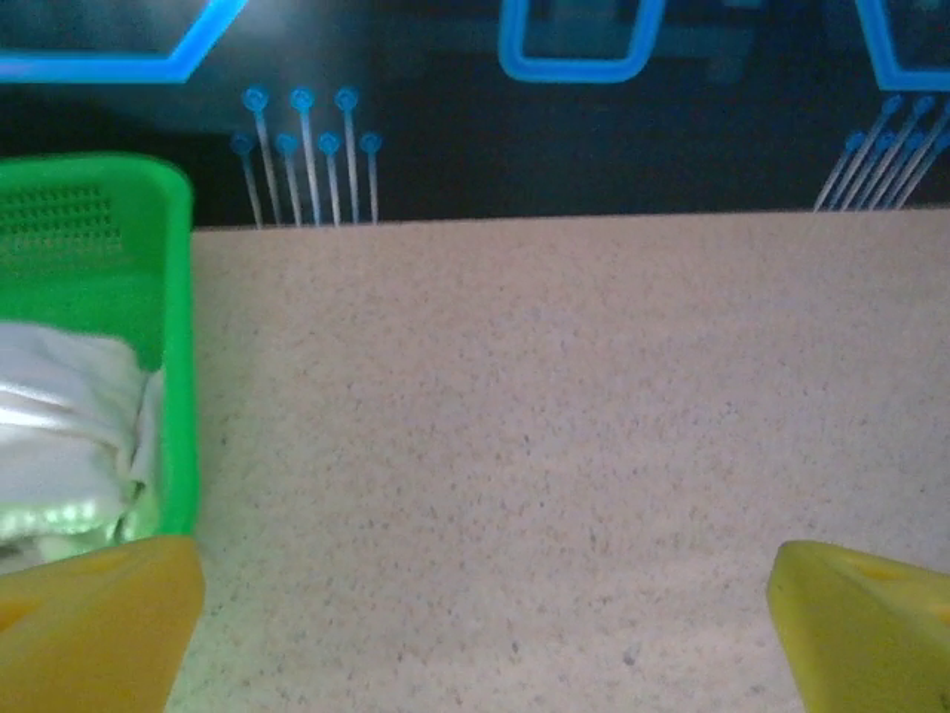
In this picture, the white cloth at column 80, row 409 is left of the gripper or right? left
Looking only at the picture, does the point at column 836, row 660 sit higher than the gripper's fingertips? no
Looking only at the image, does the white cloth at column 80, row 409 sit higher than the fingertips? yes
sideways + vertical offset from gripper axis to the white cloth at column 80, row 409 left: 213 millimetres and down: 90 millimetres
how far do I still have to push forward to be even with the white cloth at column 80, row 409 185 millimetres
